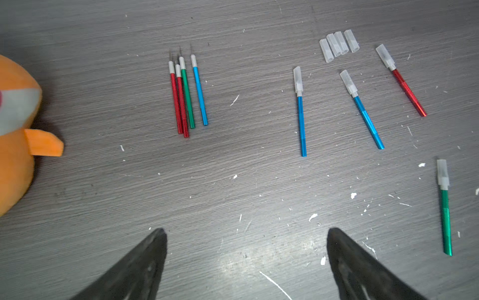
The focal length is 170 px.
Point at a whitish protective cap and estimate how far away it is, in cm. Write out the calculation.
Location: (381, 49)
Edge pixels: (379, 46), (393, 69)
Span in the image = √((393 - 379)² + (69 - 46)²) = 27 px
True span ≈ 4.9 cm
Depth = focal length · true span / span in the image = 170 · 4.9 / 27 = 30.9 cm
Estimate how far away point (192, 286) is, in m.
0.233
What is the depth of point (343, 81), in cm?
30.0
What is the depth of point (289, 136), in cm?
27.7
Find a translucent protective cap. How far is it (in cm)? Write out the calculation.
Location: (345, 75)
Edge pixels: (342, 71), (356, 96)
Span in the image = √((356 - 342)² + (96 - 71)²) = 29 px
True span ≈ 4.8 cm
Depth = focal length · true span / span in the image = 170 · 4.8 / 29 = 28.1 cm
